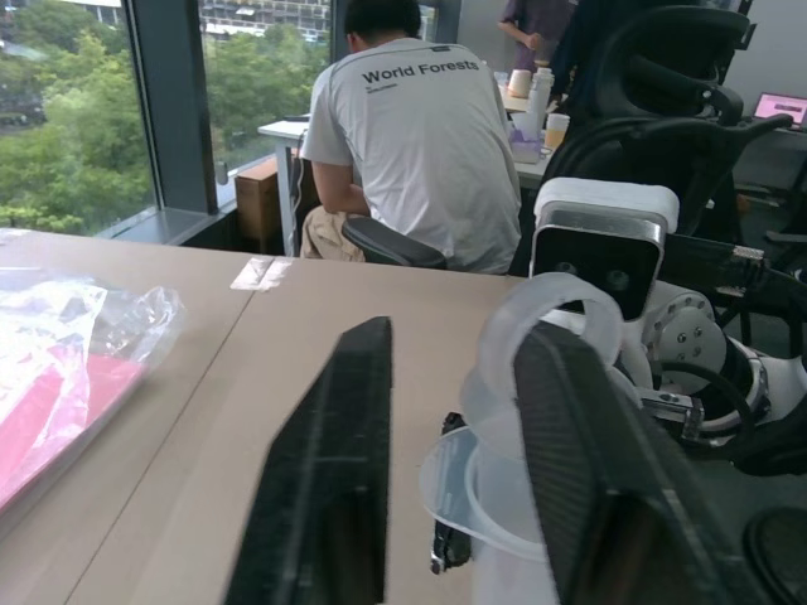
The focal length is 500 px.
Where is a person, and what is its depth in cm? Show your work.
Location: (416, 140)
Edge pixels: (316, 85), (513, 168)
Apparent span = √((513 − 316)² + (168 − 85)²) = 214 px
Physical span ≈ 44.6 cm
Distance from the camera = focal length × physical span ÷ apparent span = 500 × 44.6 ÷ 214 = 104.2 cm
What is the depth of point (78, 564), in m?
0.29
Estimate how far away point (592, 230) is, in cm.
15.8
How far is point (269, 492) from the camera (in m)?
0.06
